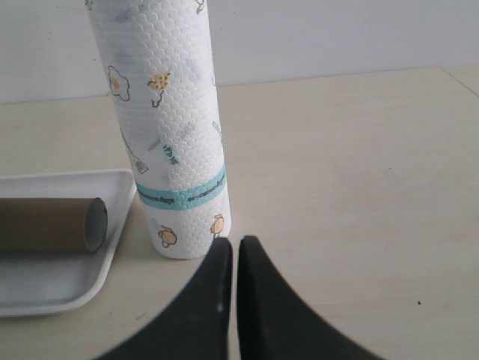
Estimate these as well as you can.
Left or right of the gripper: the roll?
left

